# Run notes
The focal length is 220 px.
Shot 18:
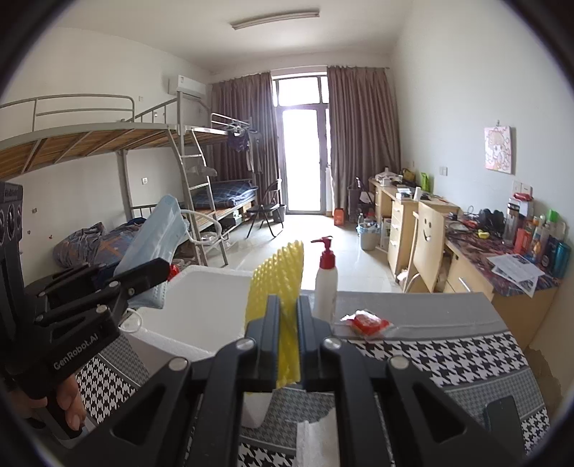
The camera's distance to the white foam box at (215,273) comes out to 12.9 inches.
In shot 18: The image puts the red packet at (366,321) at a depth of 15.6 inches.
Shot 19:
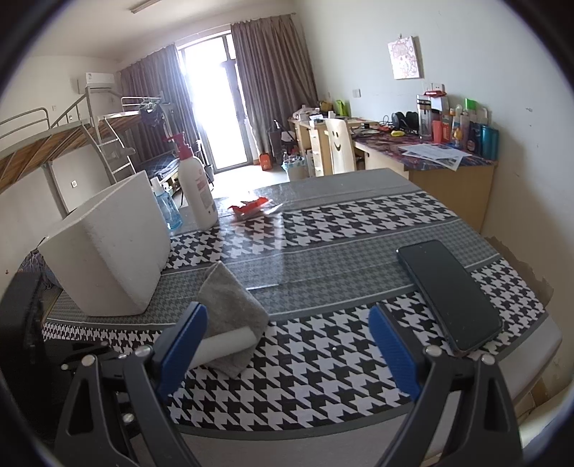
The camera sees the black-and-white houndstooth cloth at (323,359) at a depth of 7.1 inches.
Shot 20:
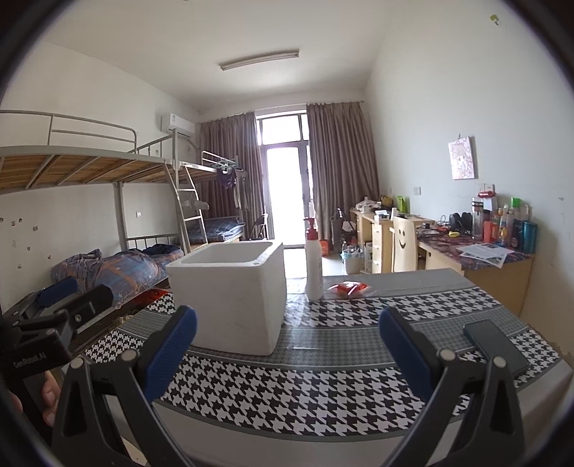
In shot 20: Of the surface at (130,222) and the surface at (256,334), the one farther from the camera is the surface at (130,222).
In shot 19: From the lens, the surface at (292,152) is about 114.8 inches away.
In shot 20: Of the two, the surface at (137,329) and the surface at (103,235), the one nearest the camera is the surface at (137,329).
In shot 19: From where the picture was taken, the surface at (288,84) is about 115.6 inches away.
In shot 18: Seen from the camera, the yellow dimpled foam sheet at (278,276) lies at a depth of 5.6 inches.
